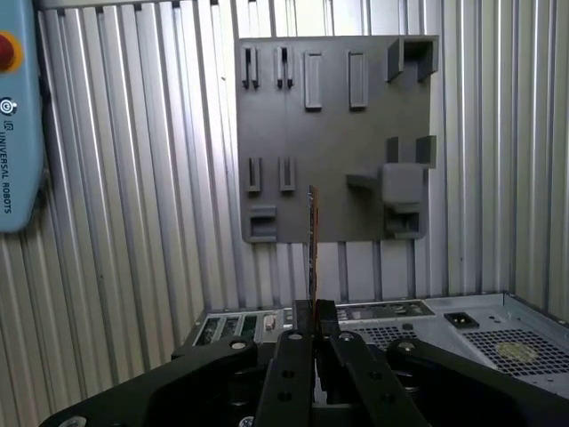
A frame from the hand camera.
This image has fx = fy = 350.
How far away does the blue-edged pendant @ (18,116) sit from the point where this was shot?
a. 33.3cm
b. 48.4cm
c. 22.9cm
a
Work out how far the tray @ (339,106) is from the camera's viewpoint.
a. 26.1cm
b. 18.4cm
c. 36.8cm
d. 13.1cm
c
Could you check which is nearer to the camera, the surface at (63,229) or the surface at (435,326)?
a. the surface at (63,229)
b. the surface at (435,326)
b
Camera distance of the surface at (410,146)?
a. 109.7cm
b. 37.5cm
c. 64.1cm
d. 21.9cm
b
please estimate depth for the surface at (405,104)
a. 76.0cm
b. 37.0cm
b
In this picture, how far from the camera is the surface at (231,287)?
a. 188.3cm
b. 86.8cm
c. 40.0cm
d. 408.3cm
c
